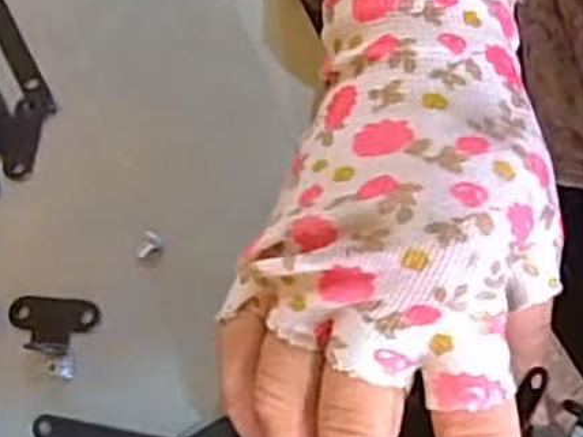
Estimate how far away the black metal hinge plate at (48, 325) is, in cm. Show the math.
Endpoints: (8, 316), (100, 322)
Real span: about 2.9 cm
Apparent span = sqrt((100 - 8)^2 + (322 - 316)^2) = 92 px
Focal length: about 850 px
Depth = focal length * real span / apparent span = 850 * 2.9 / 92 = 26.8 cm
